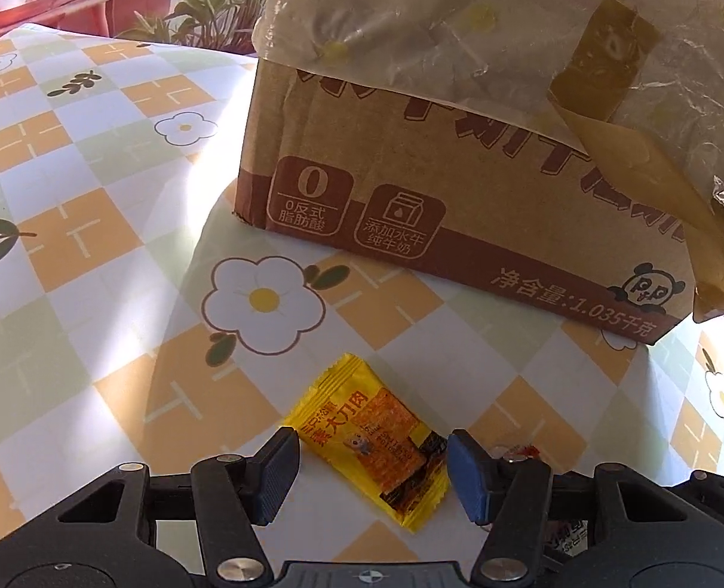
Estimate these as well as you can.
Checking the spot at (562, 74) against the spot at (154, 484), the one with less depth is the spot at (154, 484).
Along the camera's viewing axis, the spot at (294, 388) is 179 millimetres out.
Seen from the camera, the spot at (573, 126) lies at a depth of 148 millimetres.
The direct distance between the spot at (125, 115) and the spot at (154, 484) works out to 264 millimetres.
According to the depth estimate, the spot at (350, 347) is 199 millimetres from the camera.
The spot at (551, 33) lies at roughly 129 millimetres from the camera.
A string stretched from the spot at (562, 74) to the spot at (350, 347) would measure 145 millimetres.
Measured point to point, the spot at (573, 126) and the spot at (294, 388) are 153 millimetres apart.
